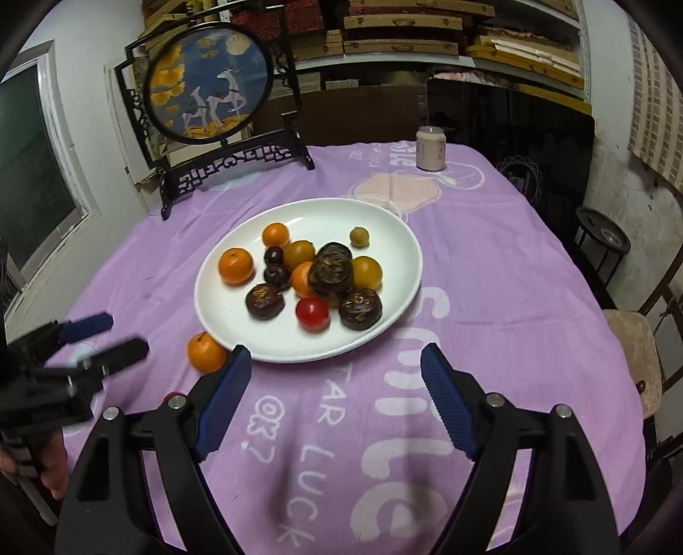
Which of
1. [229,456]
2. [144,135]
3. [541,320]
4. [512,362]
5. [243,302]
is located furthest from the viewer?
[144,135]

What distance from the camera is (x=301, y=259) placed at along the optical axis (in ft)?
0.93

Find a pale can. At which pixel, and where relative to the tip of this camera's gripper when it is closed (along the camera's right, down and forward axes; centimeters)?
(431, 150), offset (18.9, -30.0, 33.7)

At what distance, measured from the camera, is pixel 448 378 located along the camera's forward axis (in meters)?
0.09

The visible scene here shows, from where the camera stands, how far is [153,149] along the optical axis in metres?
1.16

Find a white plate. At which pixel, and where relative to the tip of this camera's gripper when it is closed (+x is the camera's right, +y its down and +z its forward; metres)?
(397, 239), offset (0.068, -0.083, 0.174)

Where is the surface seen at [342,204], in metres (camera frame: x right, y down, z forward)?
(0.006, -0.106, 0.362)

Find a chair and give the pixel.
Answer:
[632,342]

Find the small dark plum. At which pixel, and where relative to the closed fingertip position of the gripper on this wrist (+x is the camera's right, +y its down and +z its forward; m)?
(276, 273), offset (-0.067, -0.042, 0.145)

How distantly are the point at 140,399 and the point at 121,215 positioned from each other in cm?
139.6

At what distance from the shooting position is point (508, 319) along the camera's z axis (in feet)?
0.73

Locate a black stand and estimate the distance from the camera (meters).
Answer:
(209,86), 0.413 meters

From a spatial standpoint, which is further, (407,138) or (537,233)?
(407,138)

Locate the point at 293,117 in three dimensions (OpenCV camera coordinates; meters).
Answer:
(-0.110, -0.386, 0.536)

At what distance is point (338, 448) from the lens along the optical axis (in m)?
0.17

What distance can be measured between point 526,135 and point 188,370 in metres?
1.44

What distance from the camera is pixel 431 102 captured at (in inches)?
35.35

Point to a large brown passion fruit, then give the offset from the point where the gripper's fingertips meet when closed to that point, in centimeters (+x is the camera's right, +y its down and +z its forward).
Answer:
[331,273], offset (-0.8, -4.1, 10.3)

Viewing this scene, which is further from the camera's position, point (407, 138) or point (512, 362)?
point (407, 138)

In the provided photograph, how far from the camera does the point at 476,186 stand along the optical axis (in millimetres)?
420

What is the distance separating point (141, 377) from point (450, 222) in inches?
17.55

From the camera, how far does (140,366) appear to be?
0.23m

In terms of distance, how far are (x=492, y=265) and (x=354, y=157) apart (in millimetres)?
448
